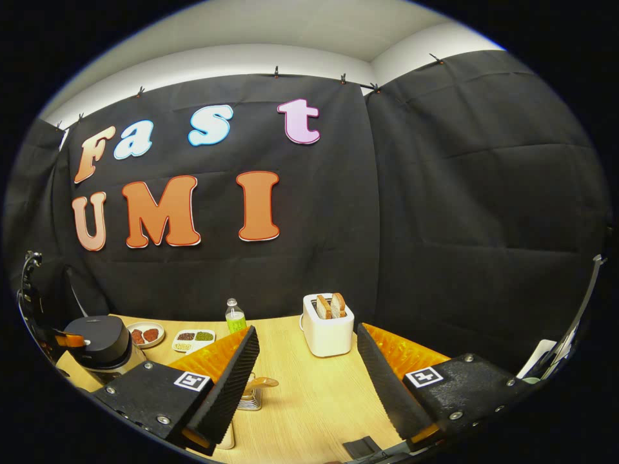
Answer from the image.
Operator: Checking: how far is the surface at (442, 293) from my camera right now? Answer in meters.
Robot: 0.623 m
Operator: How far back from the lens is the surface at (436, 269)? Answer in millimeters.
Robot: 656 mm
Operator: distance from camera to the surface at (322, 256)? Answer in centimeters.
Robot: 84.6 cm
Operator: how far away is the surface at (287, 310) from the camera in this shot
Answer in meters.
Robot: 0.829 m
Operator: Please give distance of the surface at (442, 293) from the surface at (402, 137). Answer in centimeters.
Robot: 76.5 cm
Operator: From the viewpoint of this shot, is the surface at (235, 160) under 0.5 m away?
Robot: no
